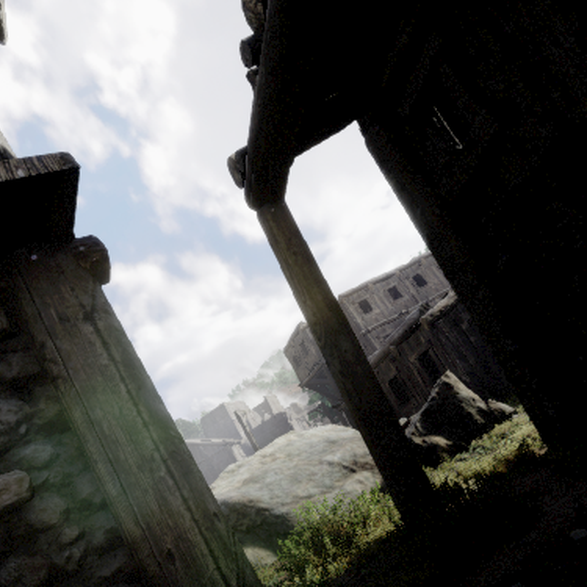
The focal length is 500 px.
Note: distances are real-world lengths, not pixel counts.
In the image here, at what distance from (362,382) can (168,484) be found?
12.7ft

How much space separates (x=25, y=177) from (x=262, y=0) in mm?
3381

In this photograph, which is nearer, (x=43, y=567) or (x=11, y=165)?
(x=43, y=567)

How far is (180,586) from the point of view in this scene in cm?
211

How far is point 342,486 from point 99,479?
883 cm

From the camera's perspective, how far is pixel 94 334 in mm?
2538

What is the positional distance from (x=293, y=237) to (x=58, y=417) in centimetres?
443

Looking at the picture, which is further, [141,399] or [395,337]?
[395,337]

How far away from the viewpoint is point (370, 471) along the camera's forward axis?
35.1 ft

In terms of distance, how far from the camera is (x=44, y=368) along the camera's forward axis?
2.46m

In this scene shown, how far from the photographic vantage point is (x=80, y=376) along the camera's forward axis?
7.88ft

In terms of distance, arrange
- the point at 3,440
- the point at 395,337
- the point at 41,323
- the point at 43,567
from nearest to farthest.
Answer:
the point at 43,567 → the point at 3,440 → the point at 41,323 → the point at 395,337

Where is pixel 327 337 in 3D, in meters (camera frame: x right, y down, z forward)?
(0.40, 0.55, 6.08)

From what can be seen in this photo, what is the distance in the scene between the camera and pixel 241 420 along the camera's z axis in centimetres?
3038

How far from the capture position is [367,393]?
5857 millimetres

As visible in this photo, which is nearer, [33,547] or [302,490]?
[33,547]

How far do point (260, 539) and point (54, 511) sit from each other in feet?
27.1

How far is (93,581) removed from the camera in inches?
81.1

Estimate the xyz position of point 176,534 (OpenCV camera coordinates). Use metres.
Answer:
(-0.54, 1.13, 2.18)

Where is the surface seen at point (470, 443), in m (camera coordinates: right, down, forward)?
(3.42, 3.00, 10.18)

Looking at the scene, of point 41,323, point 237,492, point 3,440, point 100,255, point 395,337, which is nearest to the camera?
point 3,440

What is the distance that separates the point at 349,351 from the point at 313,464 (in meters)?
5.97

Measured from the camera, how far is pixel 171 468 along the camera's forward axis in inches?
92.7
